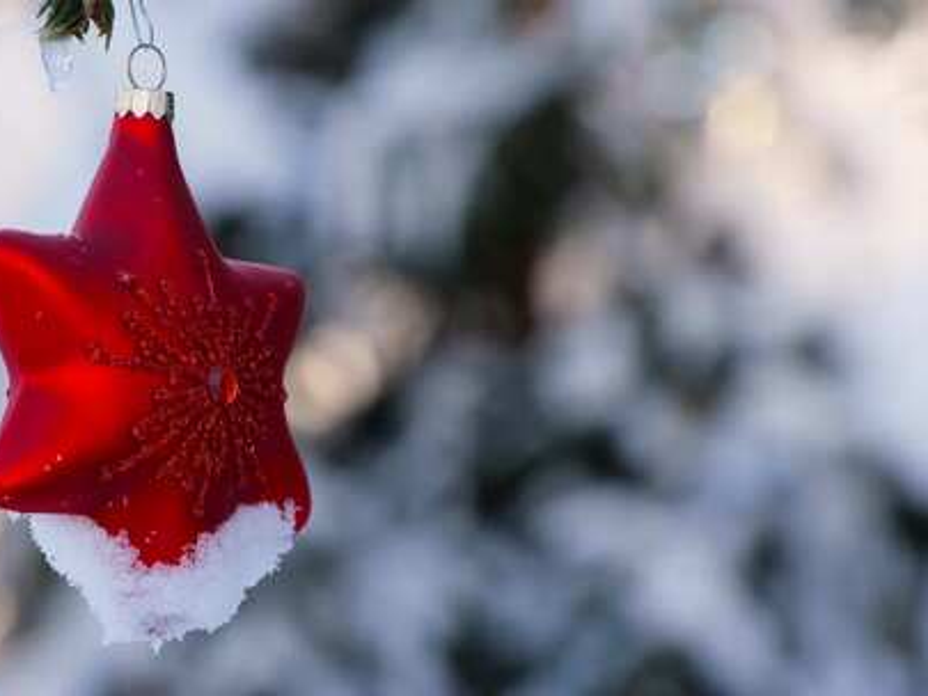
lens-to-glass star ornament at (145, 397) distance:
47.9 cm
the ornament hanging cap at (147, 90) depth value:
50.2 cm
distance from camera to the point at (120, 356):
47.8 cm
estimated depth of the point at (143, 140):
50.1 cm
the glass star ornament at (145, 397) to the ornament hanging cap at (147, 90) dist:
6.3 cm
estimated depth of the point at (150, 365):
48.1 cm
